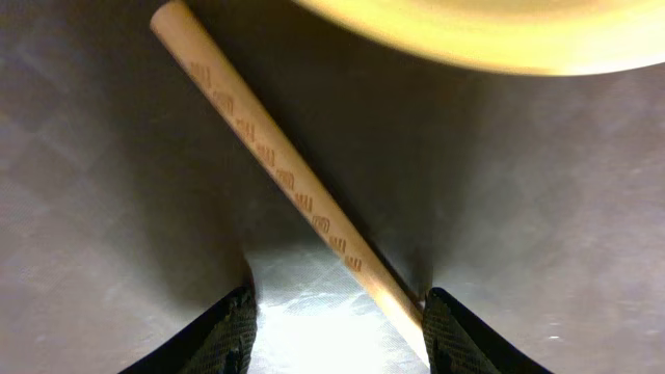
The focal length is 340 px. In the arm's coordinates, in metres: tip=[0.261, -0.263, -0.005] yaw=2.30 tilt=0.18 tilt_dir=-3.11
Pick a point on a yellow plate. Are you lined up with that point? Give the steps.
Yellow plate: at (521, 36)
Going straight down, the gripper lands at: (330, 297)
Offset right in the image ≈ 0.043 m
Offset up in the image ≈ 0.070 m
Image right, in the arm's axes = (cos(yaw), sin(yaw)) = (cos(2.30), sin(2.30)) = (-0.666, 0.746)
Image up, in the arm's axes = (-sin(yaw), cos(yaw)) = (-0.746, -0.666)
Move = offset right × image right + offset up × image up = 0.043 × (-0.666, 0.746) + 0.070 × (-0.746, -0.666) = (-0.081, -0.015) m
Goal = tip + move = (0.261, -0.263) + (-0.081, -0.015) = (0.180, -0.278) m
Distance to move = √((-0.081)² + (-0.015)²) = 0.082 m
Lined up (within 0.02 m)? 0.082 ≥ 0.02, so no
